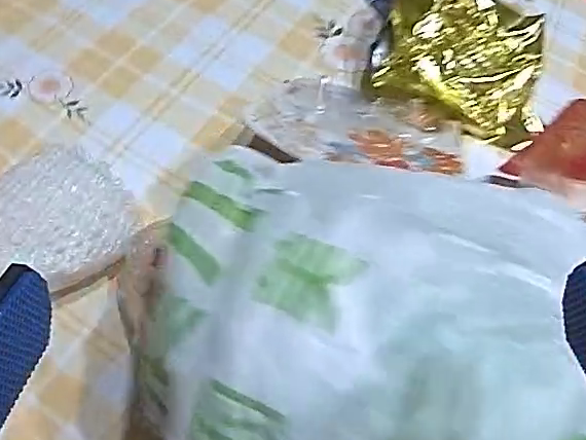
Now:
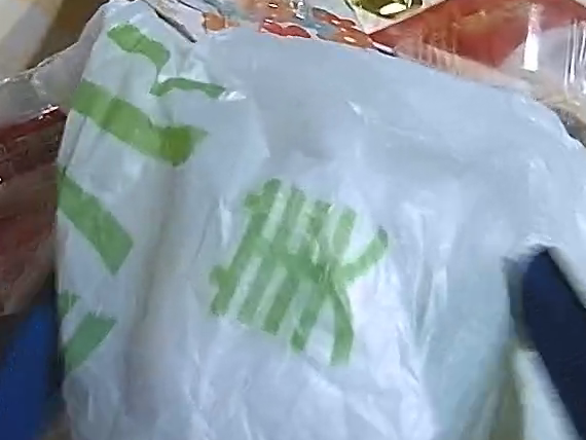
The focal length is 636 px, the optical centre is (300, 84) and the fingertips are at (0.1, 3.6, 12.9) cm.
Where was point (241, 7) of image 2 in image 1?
[359, 148]
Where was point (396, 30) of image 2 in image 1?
[518, 161]
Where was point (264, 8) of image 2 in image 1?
[379, 148]
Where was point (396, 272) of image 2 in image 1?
[370, 282]
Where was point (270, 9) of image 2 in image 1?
[384, 149]
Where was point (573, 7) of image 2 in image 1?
out of view
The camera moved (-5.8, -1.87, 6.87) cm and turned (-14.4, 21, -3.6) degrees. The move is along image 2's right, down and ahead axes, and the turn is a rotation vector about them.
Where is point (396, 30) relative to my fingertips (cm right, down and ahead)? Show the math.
In image 1: (518, 161)
Lens distortion: too large to triangulate
Estimated depth ≈ 31.1 cm
Right of the camera = (x - centre x) * depth / focal length = (396 - 300) * 31.1 / 636 = 4.7 cm
Down from the camera = (y - centre y) * depth / focal length = (30 - 84) * 31.1 / 636 = -2.6 cm
Offset = (right, down, depth) - fingertips = (4.7, -2.6, 31.1) - (0.1, 3.6, 12.9) = (4.6, -6.2, 18.2) cm
If I closed now, would that point be between the fingertips? no
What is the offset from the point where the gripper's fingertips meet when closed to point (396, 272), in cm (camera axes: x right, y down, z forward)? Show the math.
In image 1: (370, 282)
Lens distortion: small
With the camera's turn undone = (370, 282) rotated by (14.4, -21, 3.6) degrees = (126, 114)
Parallax in x = 126 - 396 = -270 px
Pixels from centre = 126 - 300 = -174 px
Depth = (focal length * move right - pixels from centre * move ahead) / parallax = (636 * (-5.8) - (-174) * 6.87) / (-270) = (-3688.8 - (-1195.38)) / (-270) = -2493.42 / (-270) = 9.2 cm
Right of the camera = (x - centre x) * depth / focal length = (396 - 300) * 9.2 / 636 = 1.4 cm
Down from the camera = (y - centre y) * depth / focal length = (272 - 84) * 9.2 / 636 = 2.7 cm
Offset = (right, down, depth) - fingertips = (1.4, 2.7, 9.2) - (0.1, 3.6, 12.9) = (1.3, -0.9, -3.7) cm
If I closed now, would that point be between the fingertips? maybe
